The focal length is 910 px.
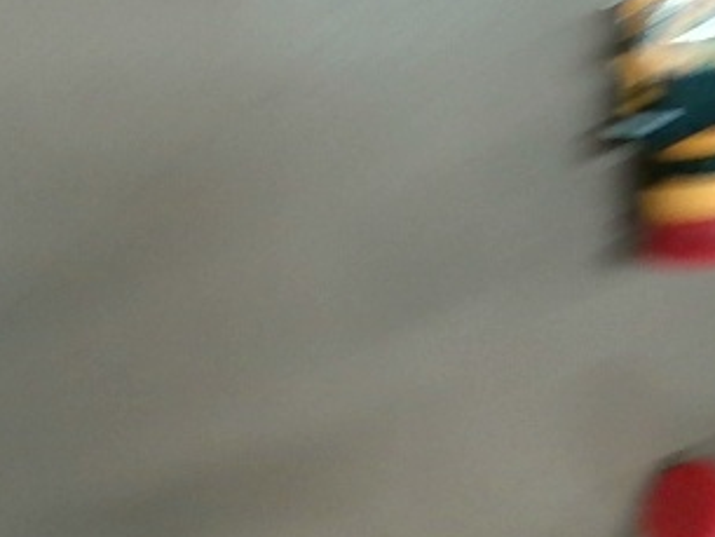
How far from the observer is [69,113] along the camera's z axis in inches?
9.98

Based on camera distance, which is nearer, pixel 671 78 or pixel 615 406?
pixel 671 78

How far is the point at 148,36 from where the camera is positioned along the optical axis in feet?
0.826

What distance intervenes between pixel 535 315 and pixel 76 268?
14.1cm

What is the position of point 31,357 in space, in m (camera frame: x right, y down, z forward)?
(-0.099, 0.027, 0.268)

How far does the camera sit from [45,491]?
0.912 feet

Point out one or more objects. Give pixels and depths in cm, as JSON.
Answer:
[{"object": "orange-and-red button", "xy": [699, 109], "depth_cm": 24.9}]

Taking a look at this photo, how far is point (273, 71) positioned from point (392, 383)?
0.101 meters

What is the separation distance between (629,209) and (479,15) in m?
0.074

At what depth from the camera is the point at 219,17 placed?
253 mm

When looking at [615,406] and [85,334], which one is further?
[615,406]

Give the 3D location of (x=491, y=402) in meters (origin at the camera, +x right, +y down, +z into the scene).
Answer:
(0.042, 0.043, 0.291)

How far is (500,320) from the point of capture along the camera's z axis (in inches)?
11.22

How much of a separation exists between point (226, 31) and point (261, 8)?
0.012 meters

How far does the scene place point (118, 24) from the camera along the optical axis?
0.250 meters

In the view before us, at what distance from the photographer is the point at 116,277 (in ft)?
0.872

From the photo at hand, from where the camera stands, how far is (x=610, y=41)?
270 millimetres

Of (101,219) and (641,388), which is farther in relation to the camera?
(641,388)
